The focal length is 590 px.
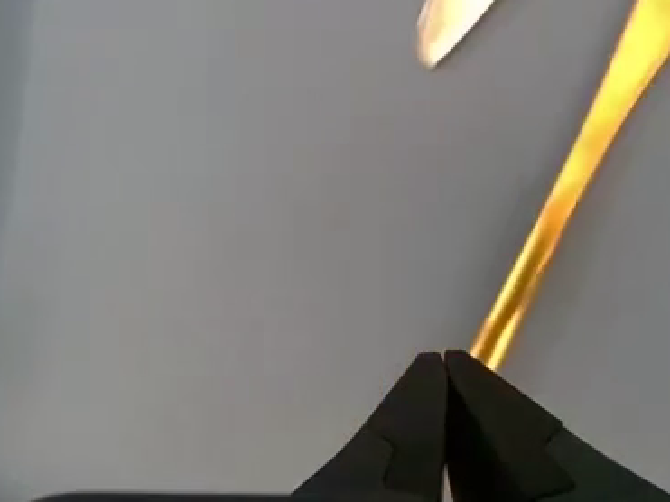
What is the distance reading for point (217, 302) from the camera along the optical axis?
14.5cm

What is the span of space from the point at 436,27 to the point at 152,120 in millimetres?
70

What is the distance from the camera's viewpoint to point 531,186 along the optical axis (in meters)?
0.12

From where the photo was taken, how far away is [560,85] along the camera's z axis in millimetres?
115

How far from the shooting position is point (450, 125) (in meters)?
0.12

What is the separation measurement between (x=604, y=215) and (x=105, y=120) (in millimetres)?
117

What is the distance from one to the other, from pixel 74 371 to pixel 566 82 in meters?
0.14

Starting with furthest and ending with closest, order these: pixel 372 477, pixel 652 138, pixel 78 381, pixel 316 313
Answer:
pixel 78 381
pixel 316 313
pixel 652 138
pixel 372 477

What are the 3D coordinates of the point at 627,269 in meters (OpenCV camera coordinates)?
(0.060, 0.004, 0.115)

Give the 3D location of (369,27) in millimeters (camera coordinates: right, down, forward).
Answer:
(7, -47, 125)

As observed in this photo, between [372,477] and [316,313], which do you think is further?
[316,313]

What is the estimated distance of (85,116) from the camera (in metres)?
0.15

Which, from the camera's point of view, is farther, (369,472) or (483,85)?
(483,85)

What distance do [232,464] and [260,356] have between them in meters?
0.03

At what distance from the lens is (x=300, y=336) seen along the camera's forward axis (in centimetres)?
14.0

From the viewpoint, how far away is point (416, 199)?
127 millimetres

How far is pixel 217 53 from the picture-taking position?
136mm
